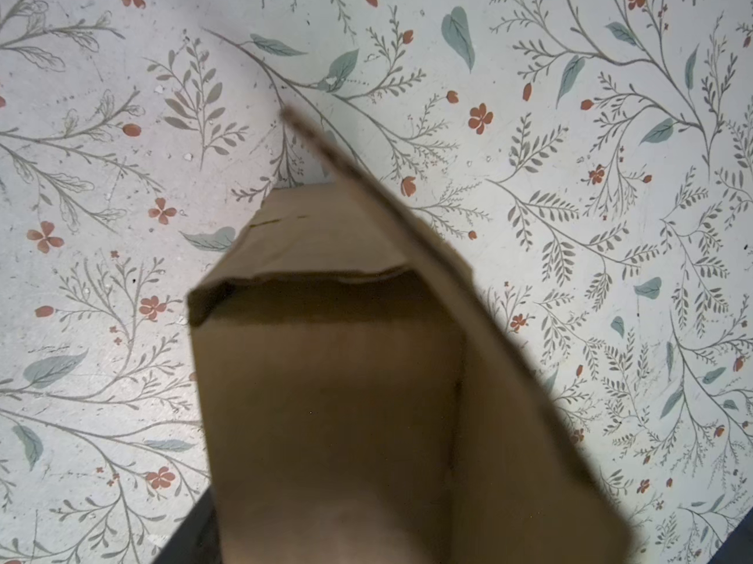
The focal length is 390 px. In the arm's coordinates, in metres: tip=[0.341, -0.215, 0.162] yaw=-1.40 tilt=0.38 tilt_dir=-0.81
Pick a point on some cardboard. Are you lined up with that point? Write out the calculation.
Cardboard: at (480, 520)
Going straight down, the gripper lands at: (254, 299)
Gap right in the picture ~ 0.020 m
Gap up in the picture ~ 0.014 m, after correcting for the viewing angle (in raw pixels, the point is below the landing spot)
Picture right, in the arm's axes = (cos(yaw), sin(yaw)) = (cos(-1.40), sin(-1.40)) = (0.170, -0.985)
Picture up, in the arm's axes = (-sin(yaw), cos(yaw)) = (0.985, 0.170)
Move = gap right * picture right + gap up * picture up = 0.020 * (0.170, -0.985) + 0.014 * (0.985, 0.170) = (0.017, -0.017) m
New position = tip + move = (0.341, -0.215) + (0.017, -0.017) = (0.358, -0.232) m
Length of the move = sqrt(0.017**2 + (-0.017)**2) = 0.024 m
Lined up (within 0.02 m)? 0.024 >= 0.02, so no
